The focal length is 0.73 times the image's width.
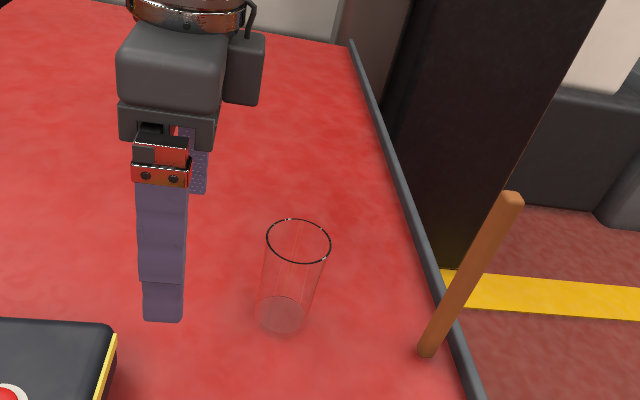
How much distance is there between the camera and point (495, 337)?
178.9cm

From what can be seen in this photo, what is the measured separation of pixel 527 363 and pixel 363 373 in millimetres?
1427

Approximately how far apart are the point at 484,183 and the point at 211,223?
1302mm

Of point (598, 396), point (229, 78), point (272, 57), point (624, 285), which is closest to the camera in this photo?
point (229, 78)

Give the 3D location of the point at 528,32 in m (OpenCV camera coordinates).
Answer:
(0.617, -0.496, 1.399)

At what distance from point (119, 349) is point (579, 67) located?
2.337 meters

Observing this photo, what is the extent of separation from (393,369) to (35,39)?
1.019 m

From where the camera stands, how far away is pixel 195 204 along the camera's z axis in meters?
0.717

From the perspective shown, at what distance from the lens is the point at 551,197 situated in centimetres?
254.5

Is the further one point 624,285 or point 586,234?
point 586,234

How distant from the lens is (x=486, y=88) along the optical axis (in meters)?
1.502

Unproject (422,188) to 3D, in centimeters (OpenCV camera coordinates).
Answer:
(37.6, -4.2, 173.3)

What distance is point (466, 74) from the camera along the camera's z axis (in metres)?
1.466

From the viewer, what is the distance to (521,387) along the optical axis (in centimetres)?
163.3

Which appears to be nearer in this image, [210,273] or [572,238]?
[210,273]

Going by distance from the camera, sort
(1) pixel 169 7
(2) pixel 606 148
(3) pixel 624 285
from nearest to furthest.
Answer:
(1) pixel 169 7 < (3) pixel 624 285 < (2) pixel 606 148

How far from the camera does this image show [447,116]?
1554mm

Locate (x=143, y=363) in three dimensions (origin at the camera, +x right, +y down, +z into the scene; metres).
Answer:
(-0.187, 0.173, 0.500)

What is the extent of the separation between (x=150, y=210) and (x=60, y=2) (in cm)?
126.1

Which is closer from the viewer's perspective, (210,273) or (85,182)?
(210,273)

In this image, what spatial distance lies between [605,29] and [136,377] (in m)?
2.357

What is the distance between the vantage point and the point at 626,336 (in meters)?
1.943

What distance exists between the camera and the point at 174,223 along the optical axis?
25.2 centimetres
